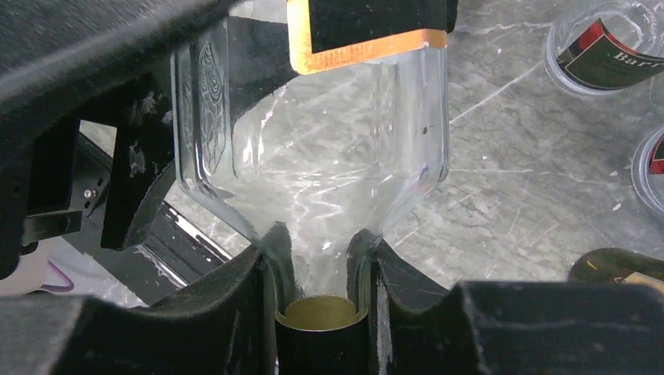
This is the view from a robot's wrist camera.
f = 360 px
Prompt: What's the z-distance of pixel <580, 44> from the camera in inches? Reply in plain English.
Response: From the lens, pixel <580, 44> is about 10.7 inches away.

Prompt: What is the depth value of pixel <571, 115> in inches? Reply in plain English.
Response: Looking through the camera, pixel <571, 115> is about 13.4 inches away.

Prompt: So how far away from us is pixel <291, 227> in this picture in inches? Reply in plain English.
Response: Judging by eye, pixel <291, 227> is 4.0 inches from the camera.

Prompt: Which one is closer up, pixel <218, 59> or pixel <535, 30>? Reply in plain English.
Response: Of pixel <218, 59> and pixel <535, 30>, the camera is closer to pixel <218, 59>.

Prompt: Depth of pixel <200, 16> from the viewer in inches? Reply in plain English.
Response: Looking through the camera, pixel <200, 16> is about 2.7 inches away.

